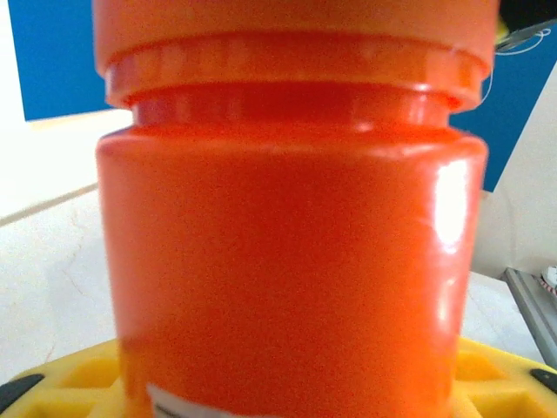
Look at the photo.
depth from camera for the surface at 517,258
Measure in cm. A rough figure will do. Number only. 60
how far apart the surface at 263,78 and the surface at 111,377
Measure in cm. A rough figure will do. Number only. 7
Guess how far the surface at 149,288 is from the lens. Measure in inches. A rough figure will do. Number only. 2
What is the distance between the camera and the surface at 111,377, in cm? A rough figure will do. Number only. 7
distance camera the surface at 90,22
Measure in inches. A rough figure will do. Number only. 20
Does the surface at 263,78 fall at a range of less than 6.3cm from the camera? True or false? true
